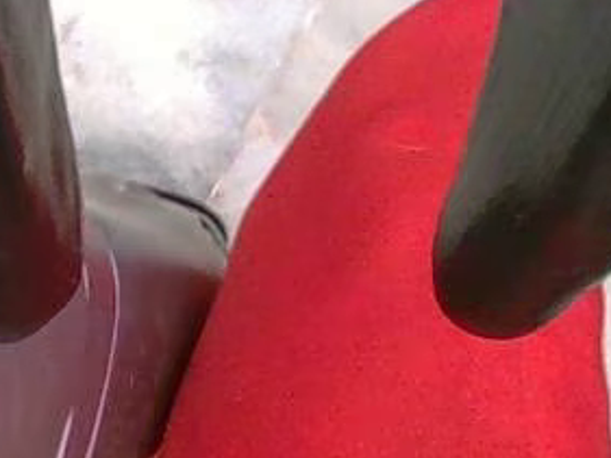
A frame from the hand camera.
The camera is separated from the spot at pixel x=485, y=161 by 8.7 cm.
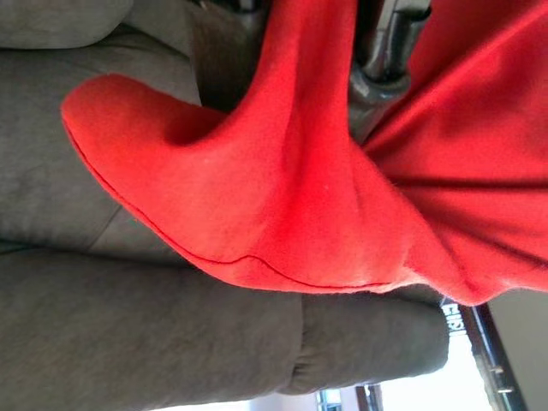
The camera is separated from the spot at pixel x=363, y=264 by 8.1 cm.
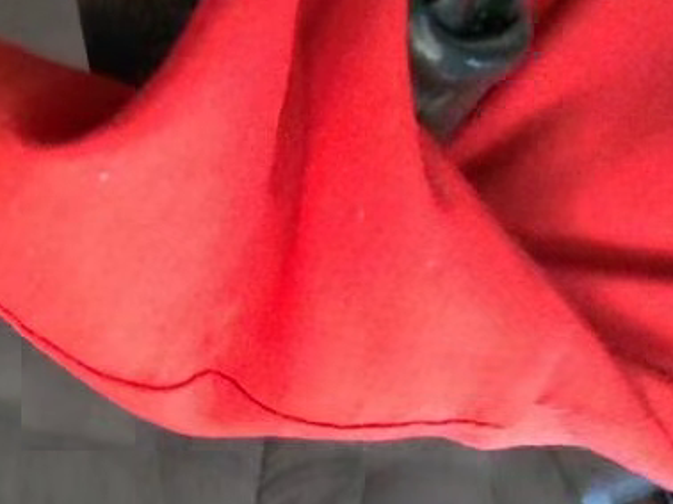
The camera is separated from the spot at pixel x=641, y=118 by 10.7 cm.
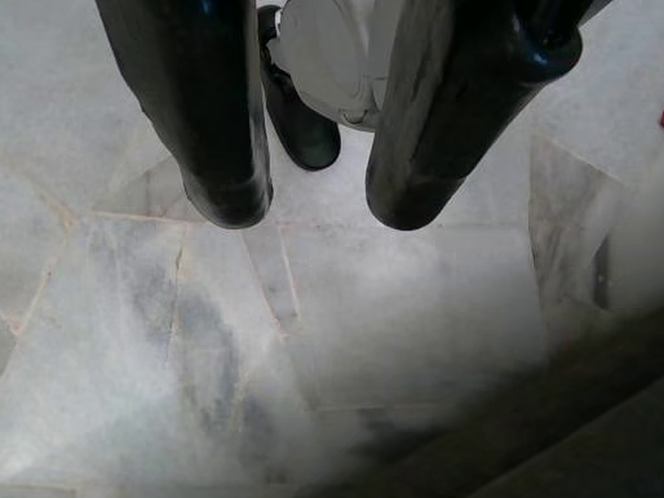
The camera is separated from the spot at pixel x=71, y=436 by 61.0 cm.
